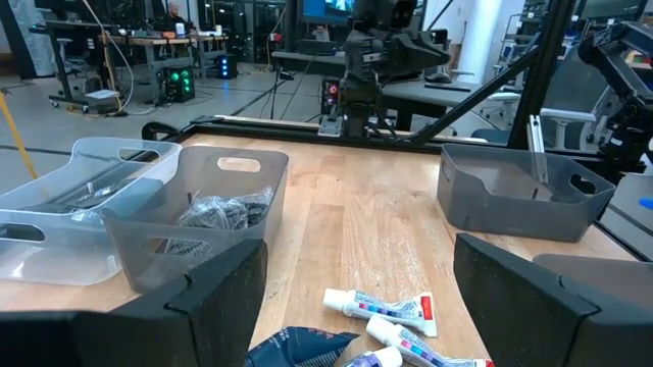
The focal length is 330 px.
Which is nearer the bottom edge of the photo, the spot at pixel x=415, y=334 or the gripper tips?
the spot at pixel x=415, y=334
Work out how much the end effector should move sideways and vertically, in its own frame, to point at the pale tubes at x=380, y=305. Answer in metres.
right: 0.035, down: 0.147
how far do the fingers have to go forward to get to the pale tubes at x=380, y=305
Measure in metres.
0.148
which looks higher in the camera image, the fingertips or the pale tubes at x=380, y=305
the fingertips
